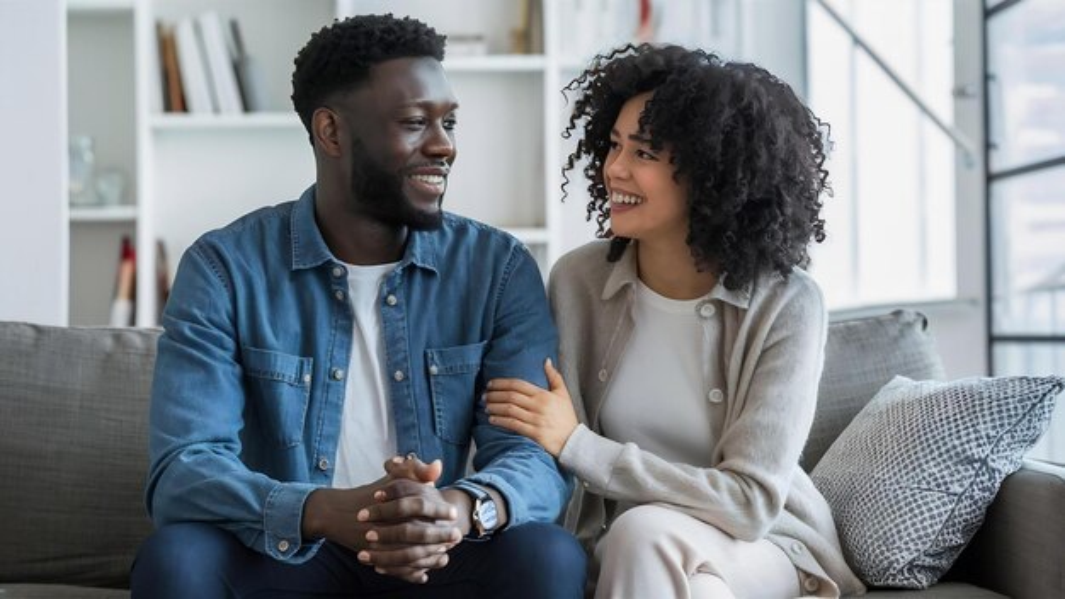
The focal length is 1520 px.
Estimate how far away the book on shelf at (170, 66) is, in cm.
430.9
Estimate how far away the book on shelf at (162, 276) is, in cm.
434.4
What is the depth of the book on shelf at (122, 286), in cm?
426.2
